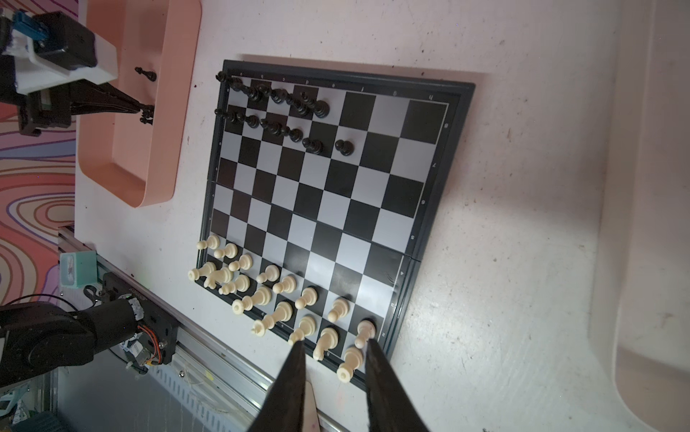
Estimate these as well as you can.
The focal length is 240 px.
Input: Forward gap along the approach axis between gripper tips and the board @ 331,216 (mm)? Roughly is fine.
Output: 135
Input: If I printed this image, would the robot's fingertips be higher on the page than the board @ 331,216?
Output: no
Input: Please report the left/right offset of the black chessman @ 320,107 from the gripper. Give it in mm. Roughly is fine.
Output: left by 9
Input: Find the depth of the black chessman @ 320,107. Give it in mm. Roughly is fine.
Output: 209
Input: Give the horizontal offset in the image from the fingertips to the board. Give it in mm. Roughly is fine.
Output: right by 1
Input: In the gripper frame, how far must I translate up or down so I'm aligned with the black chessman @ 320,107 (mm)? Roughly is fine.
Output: up by 72
